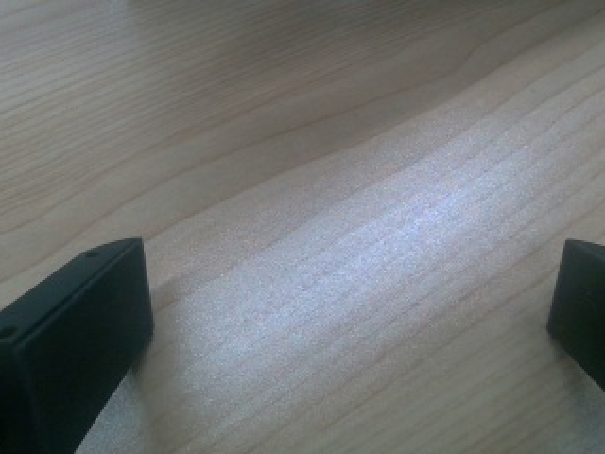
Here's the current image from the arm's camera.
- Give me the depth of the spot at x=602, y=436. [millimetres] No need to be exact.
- 96mm.
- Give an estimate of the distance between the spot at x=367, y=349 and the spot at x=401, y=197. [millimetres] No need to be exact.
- 54mm.
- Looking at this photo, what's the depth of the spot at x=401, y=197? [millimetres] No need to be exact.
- 144mm.
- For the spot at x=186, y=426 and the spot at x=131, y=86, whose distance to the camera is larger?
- The spot at x=131, y=86.
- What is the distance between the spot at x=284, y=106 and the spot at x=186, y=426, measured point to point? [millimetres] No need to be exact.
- 118mm.
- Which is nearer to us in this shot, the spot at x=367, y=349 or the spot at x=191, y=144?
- The spot at x=367, y=349.
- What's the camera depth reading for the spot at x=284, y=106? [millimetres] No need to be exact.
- 165mm.
